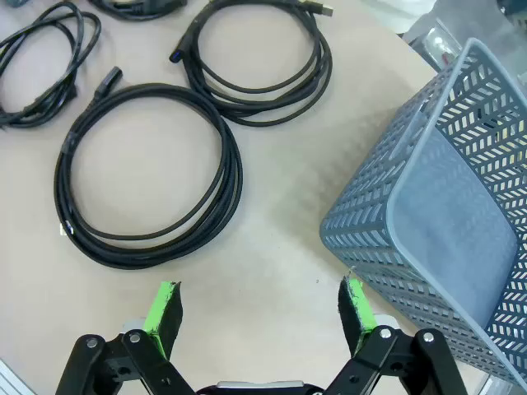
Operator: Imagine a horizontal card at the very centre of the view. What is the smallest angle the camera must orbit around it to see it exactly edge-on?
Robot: 76 deg
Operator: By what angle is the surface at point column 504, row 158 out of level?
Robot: 88 deg
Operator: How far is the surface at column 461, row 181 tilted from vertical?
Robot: 89 deg
